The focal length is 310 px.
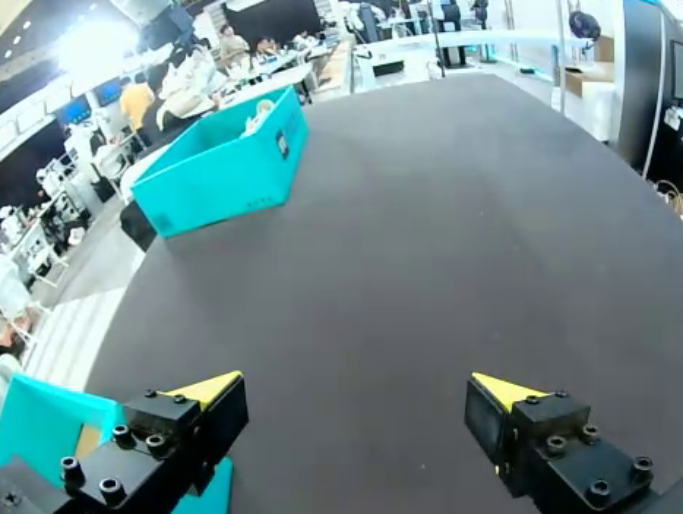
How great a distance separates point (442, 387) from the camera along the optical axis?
24.1 centimetres

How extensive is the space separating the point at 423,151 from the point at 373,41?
4.90 m

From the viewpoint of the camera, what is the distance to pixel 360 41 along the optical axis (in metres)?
4.22

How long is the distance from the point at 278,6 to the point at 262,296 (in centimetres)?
642.6

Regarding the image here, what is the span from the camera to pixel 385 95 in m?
0.87

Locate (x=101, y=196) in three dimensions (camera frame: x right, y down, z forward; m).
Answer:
(-4.355, -1.088, 4.281)

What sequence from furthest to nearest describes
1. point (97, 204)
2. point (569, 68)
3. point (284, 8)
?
point (284, 8) > point (97, 204) > point (569, 68)

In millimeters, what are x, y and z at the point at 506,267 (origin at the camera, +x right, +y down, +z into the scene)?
(183, 11, 308)

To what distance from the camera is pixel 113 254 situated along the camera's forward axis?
260.2 cm

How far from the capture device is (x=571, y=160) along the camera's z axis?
0.41m

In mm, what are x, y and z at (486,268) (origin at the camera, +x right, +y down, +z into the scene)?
(160, 13, 316)

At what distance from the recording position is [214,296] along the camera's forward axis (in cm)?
40.8

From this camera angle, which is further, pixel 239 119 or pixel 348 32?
pixel 348 32

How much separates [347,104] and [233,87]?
2.43 m

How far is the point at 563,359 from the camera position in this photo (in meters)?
0.21

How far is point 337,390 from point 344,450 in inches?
2.31

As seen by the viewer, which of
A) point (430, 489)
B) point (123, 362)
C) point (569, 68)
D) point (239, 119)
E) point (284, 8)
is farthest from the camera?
point (284, 8)

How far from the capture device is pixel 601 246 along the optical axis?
28.0cm

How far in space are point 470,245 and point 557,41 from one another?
8.338 ft

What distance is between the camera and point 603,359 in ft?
0.65

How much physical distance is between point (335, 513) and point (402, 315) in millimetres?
201

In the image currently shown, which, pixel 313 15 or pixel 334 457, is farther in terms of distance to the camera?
pixel 313 15

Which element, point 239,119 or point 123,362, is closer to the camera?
point 123,362
